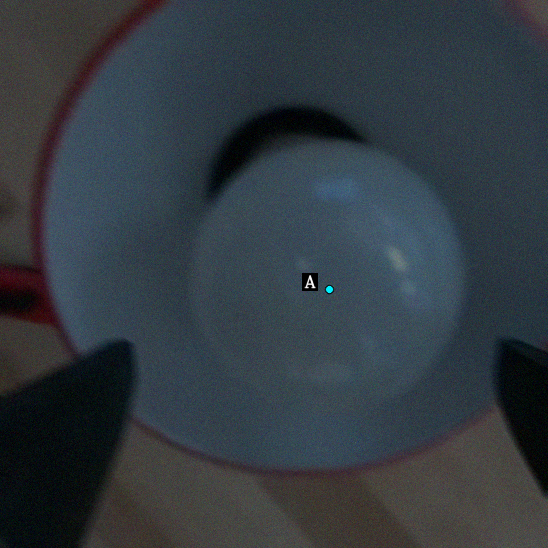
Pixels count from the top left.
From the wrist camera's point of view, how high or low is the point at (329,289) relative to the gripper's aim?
Up by 0.018 m.
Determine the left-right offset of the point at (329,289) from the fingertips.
Right by 0.002 m.
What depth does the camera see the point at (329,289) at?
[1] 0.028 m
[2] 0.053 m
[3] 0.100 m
[3]
